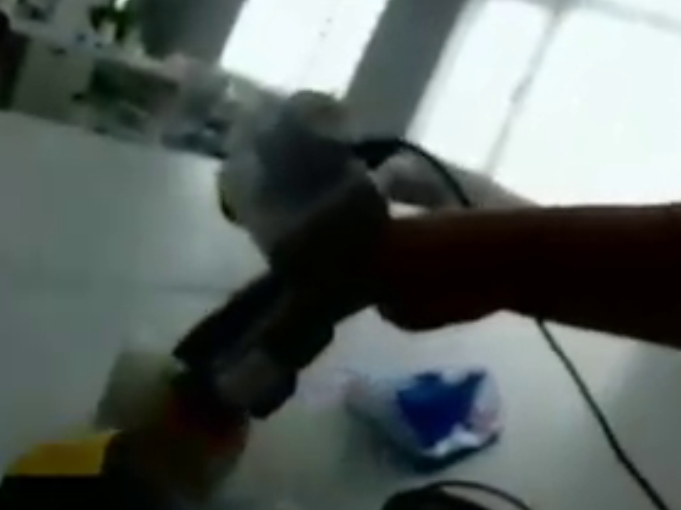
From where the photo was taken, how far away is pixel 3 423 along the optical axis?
0.24 meters

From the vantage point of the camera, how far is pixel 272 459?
0.32 meters

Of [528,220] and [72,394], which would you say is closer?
[528,220]

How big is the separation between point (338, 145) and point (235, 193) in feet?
0.18

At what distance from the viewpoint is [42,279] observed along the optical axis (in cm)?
40.1

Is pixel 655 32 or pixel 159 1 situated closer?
pixel 655 32

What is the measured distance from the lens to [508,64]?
2619mm

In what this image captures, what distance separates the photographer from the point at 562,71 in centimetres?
240.2

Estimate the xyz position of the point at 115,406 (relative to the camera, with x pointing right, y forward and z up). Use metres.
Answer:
(-0.117, 0.241, -0.078)

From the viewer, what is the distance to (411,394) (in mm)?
404

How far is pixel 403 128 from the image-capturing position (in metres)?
3.05

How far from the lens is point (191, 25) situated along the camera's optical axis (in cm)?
480.8

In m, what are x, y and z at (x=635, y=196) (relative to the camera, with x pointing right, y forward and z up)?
(1.372, 2.129, 0.265)

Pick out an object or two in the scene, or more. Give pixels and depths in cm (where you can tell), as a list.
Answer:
- blue-and-white packet (438, 416): 41.5 cm
- black cable (621, 455)

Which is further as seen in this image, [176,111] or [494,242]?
[176,111]

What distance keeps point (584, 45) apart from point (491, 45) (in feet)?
1.86

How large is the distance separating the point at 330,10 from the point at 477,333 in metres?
3.44

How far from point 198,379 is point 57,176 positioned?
536 millimetres
